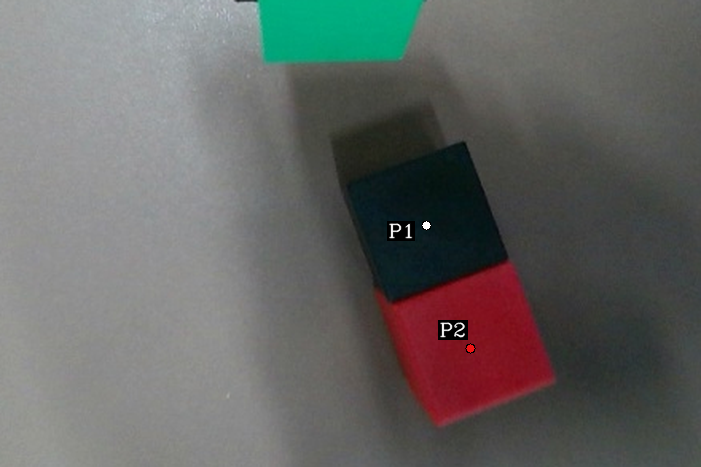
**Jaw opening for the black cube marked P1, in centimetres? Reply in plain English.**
3.6 cm, roughly.

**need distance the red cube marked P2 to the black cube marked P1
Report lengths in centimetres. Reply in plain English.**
Close to 3.4 cm.

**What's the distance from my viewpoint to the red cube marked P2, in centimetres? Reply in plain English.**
16.2 cm.

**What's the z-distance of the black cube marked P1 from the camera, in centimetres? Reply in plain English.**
Depth: 16.3 cm.

